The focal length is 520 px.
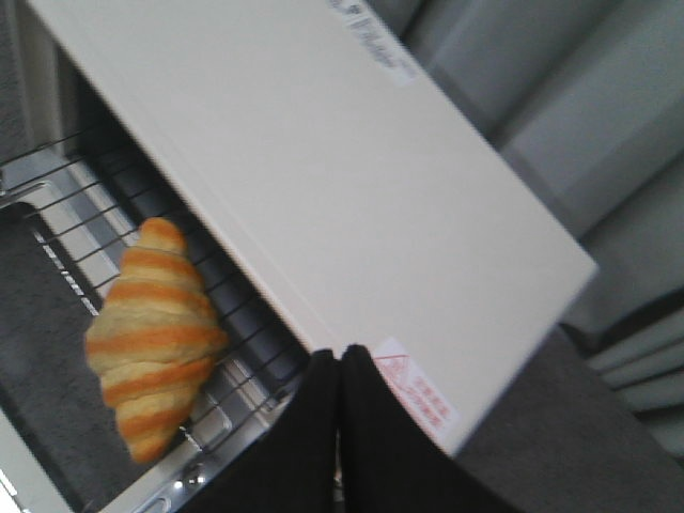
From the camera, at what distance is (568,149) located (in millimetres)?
476

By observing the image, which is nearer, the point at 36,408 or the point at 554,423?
the point at 36,408

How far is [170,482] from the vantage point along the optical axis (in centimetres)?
35.3

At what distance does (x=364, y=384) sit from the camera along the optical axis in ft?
0.307

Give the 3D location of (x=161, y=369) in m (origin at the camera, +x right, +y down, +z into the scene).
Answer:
(-0.109, 0.073, 0.310)

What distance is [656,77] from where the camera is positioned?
15.76 inches

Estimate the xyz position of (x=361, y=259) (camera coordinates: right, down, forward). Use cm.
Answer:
(0.9, 0.8, 28.9)

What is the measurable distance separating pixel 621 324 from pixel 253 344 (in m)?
0.388

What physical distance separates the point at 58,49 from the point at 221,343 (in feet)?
0.674

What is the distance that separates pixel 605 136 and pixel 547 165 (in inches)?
2.29

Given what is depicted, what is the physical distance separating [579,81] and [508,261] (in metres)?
0.212

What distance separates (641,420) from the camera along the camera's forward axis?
0.576 metres

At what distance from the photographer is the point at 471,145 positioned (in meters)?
0.371

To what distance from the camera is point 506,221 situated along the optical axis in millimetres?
350

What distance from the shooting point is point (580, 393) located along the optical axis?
0.559 metres

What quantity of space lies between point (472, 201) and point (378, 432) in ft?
0.934

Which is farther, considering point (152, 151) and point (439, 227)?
point (439, 227)

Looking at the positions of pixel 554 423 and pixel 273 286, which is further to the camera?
pixel 554 423

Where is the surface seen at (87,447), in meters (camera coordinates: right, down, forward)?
(-0.183, 0.143, 0.372)

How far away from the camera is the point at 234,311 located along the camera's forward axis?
42.0 cm

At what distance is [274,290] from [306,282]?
18mm

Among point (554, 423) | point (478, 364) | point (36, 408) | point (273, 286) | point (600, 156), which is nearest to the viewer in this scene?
point (273, 286)

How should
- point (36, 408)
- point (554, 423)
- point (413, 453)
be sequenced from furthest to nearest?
point (554, 423)
point (36, 408)
point (413, 453)
